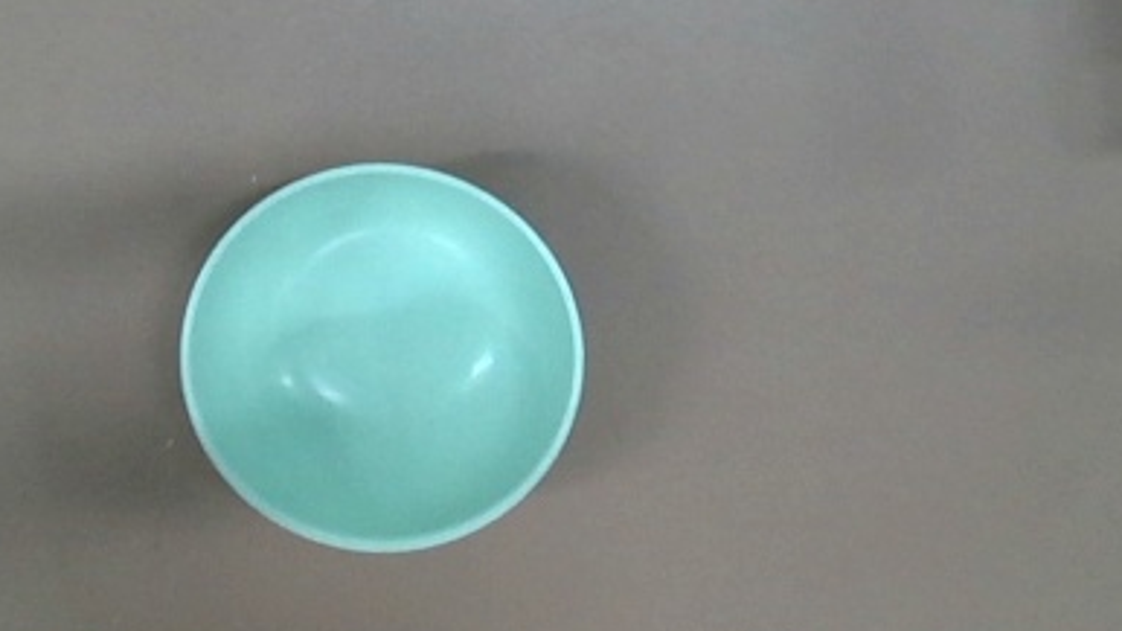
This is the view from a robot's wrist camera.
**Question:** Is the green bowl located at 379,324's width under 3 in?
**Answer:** no

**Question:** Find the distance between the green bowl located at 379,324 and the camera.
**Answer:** Its depth is about 41.3 cm.

